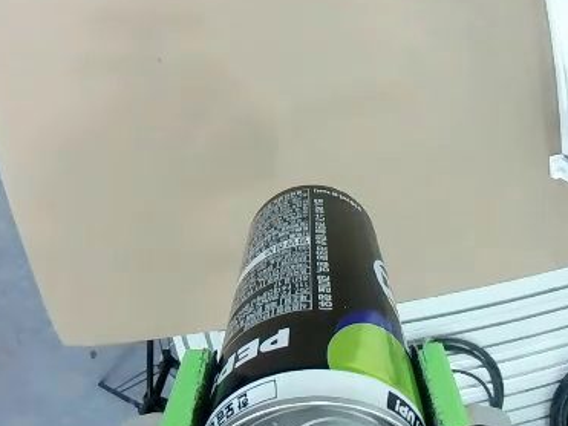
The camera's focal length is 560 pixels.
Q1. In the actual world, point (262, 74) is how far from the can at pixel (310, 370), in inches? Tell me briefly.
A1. Measured point to point, point (262, 74) and the can at pixel (310, 370) are 13.8 in apart.

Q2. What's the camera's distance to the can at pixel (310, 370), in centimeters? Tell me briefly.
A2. Seen from the camera, the can at pixel (310, 370) lies at a depth of 11.2 cm.

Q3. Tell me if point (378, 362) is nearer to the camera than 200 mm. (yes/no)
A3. Yes

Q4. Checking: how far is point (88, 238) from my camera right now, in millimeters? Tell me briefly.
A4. Point (88, 238) has a depth from the camera of 481 mm.

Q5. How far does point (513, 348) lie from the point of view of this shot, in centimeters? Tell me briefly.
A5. The camera is separated from point (513, 348) by 68.2 cm.

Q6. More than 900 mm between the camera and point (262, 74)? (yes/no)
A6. No

